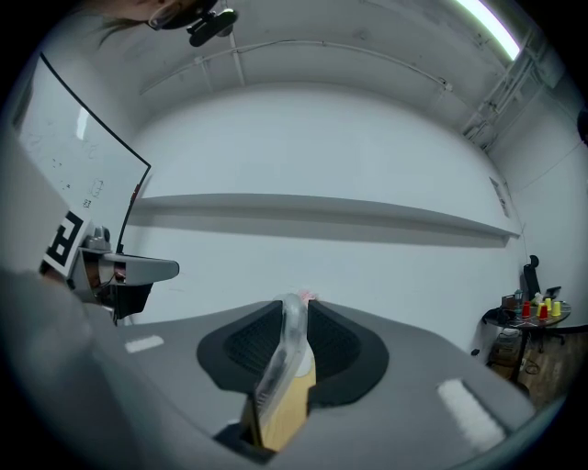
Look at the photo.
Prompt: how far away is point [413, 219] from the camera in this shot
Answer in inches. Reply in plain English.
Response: Point [413, 219] sits 27.7 in from the camera.

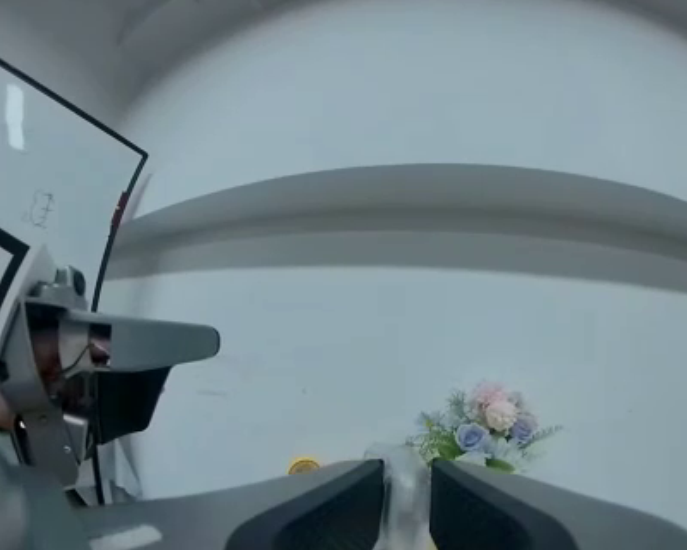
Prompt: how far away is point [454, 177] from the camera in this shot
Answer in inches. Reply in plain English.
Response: Point [454, 177] sits 19.1 in from the camera.

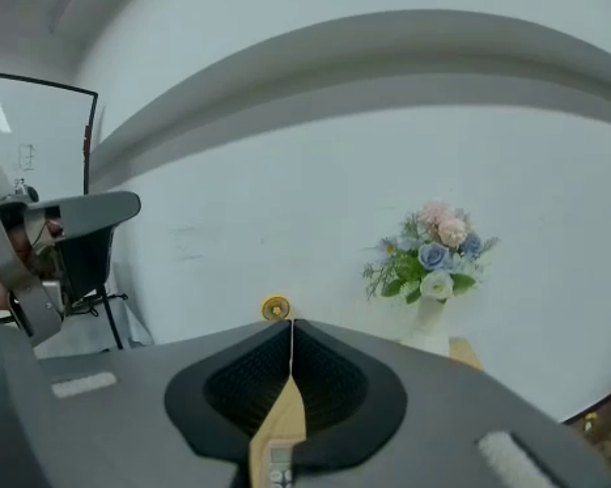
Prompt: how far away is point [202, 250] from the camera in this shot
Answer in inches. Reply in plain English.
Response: Point [202, 250] sits 24.0 in from the camera.

